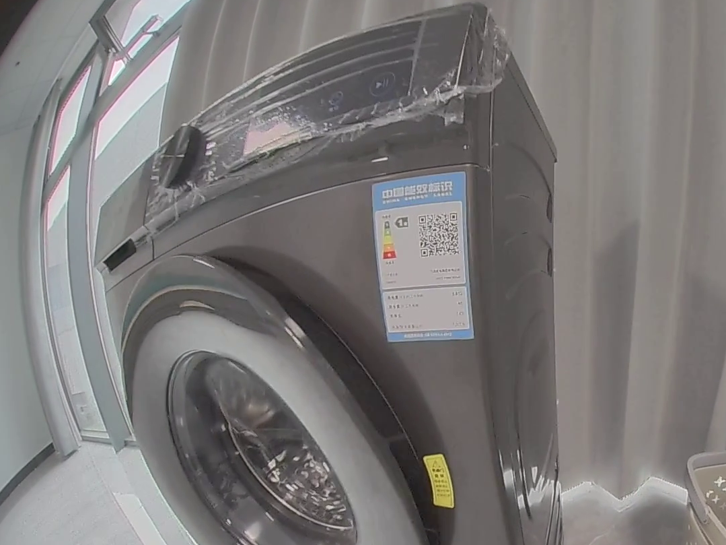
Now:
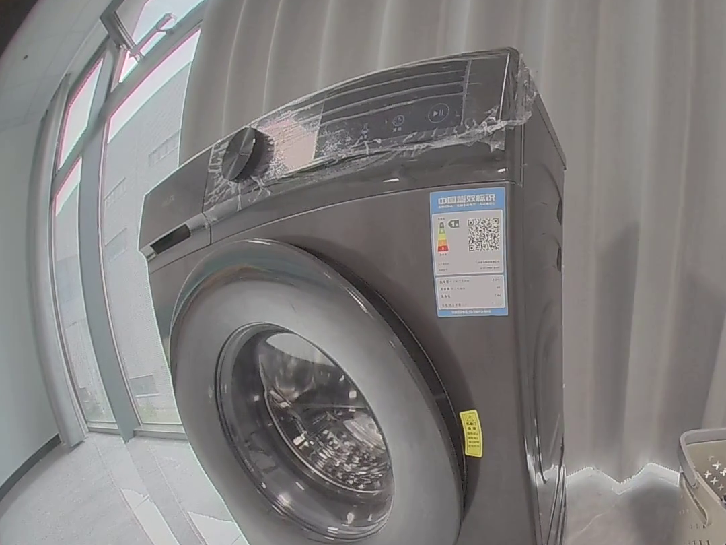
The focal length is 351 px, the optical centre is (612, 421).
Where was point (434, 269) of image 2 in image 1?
[381, 282]
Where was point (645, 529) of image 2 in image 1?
out of view
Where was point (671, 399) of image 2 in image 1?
[674, 412]
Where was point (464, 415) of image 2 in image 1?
[429, 460]
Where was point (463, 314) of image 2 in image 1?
[418, 338]
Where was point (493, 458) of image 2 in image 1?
[466, 504]
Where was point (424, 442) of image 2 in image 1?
[380, 495]
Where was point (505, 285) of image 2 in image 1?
[469, 299]
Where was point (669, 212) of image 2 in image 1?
[672, 210]
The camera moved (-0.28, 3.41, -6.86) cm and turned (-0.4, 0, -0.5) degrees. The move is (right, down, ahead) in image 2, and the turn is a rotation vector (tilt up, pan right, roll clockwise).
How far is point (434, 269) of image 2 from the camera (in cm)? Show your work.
In image 1: (381, 282)
Lens distortion: too large to triangulate
Depth by eye ≈ 27.4 cm
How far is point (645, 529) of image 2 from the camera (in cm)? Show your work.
In image 1: out of view, so can't triangulate
Depth by eye ≈ 89.8 cm
